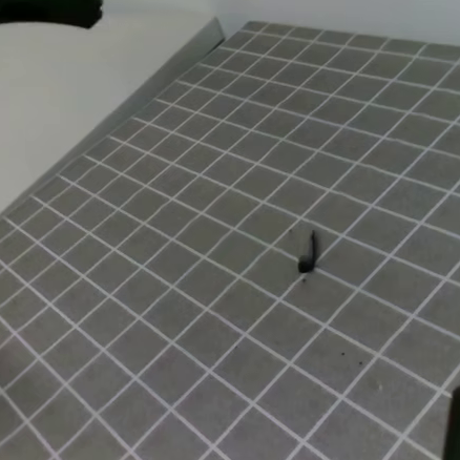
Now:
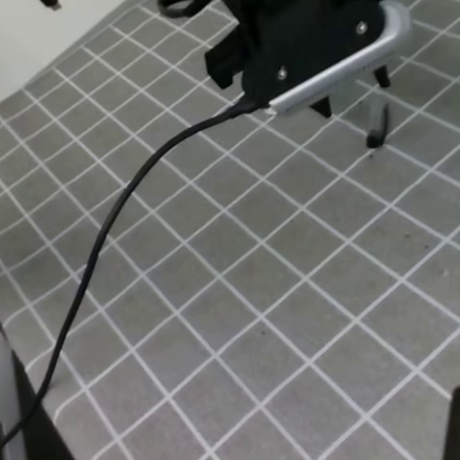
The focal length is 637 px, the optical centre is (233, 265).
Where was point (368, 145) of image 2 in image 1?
[300, 270]
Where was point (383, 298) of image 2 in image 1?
[326, 417]
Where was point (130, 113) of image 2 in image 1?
[78, 256]
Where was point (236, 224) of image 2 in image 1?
[184, 355]
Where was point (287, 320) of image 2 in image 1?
[238, 448]
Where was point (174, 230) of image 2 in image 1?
[125, 366]
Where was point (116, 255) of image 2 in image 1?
[68, 397]
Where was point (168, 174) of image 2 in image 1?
[119, 310]
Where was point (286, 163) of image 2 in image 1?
[226, 292]
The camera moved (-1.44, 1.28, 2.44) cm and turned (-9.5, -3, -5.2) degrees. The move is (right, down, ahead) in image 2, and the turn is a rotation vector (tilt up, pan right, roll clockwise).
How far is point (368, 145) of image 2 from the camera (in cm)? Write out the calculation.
Match in image 1: (300, 270)
Lens distortion: small
Corrected for the turn = (300, 270) rotated by (9.5, 3, 5.2) degrees = (339, 171)
Shift in x = 339 - 368 = -29 px
Pixels from centre = 339 - 233 = 106 px
Depth = (focal length · move right - pixels from centre · move ahead) / shift = (637 · (-1.44) - 106 · 2.44) / (-29) = (-917.28 - 258.64) / (-29) = -1175.92 / (-29) = 40.5 cm
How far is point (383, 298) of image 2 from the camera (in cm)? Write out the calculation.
Match in image 1: (326, 417)
Lens distortion: small
Corrected for the turn = (326, 417) rotated by (9.5, 3, 5.2) degrees = (348, 319)
Shift in x = 348 - 383 = -35 px
Pixels from centre = 348 - 233 = 115 px
Depth = (focal length · move right - pixels from centre · move ahead) / shift = (637 · (-1.44) - 115 · 2.44) / (-35) = (-917.28 - 280.6) / (-35) = -1197.88 / (-35) = 34.2 cm
